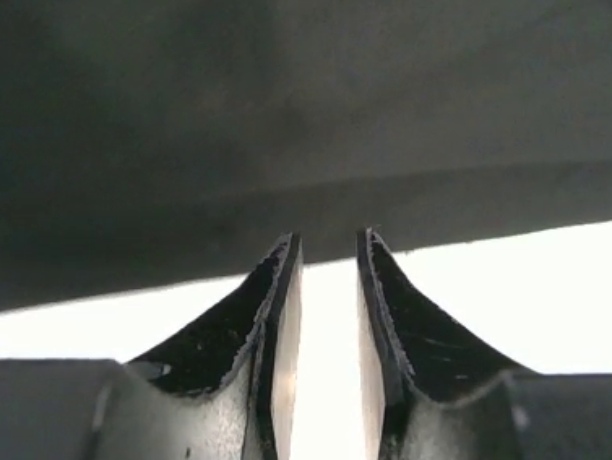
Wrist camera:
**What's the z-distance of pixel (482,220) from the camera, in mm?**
It's about 205 millimeters away.

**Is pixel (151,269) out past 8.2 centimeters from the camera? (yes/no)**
yes

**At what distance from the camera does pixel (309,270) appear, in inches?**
Approximately 7.7 inches.

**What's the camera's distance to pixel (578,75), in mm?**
Approximately 192 millimeters.

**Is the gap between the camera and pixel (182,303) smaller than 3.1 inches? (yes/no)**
no

